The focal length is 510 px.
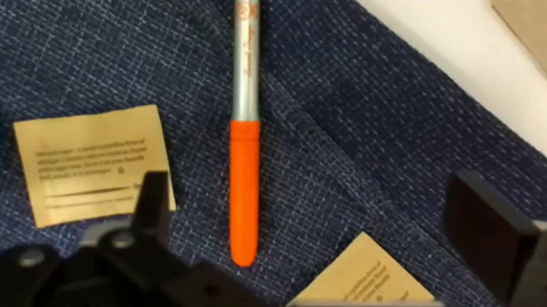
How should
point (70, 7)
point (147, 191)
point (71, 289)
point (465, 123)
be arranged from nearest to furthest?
point (71, 289) < point (147, 191) < point (70, 7) < point (465, 123)

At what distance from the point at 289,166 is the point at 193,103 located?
53 millimetres

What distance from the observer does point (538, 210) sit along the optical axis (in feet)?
0.814

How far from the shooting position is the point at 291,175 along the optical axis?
0.239 meters

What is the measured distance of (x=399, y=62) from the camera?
0.743ft

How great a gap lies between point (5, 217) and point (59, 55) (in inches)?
3.11

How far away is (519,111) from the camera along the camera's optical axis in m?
0.248

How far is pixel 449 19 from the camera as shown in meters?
0.236

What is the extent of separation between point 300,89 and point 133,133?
0.077 meters

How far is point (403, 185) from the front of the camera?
0.244 m

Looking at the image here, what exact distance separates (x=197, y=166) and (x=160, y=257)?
4.97 inches

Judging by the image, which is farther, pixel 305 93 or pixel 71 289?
pixel 305 93

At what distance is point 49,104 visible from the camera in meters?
0.216

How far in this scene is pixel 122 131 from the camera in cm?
22.1

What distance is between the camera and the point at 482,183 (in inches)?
6.06

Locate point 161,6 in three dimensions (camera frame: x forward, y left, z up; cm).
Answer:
(21.5, 4.9, 6.4)

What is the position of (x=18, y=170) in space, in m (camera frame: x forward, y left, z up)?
(0.220, 0.115, -0.008)

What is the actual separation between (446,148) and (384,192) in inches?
1.30

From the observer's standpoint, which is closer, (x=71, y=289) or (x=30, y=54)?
(x=71, y=289)

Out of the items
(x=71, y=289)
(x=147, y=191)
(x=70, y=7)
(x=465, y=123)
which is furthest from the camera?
(x=465, y=123)

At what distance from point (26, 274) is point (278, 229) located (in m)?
0.154

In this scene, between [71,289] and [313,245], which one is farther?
[313,245]

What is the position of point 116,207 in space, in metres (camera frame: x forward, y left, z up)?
(0.229, 0.072, -0.025)
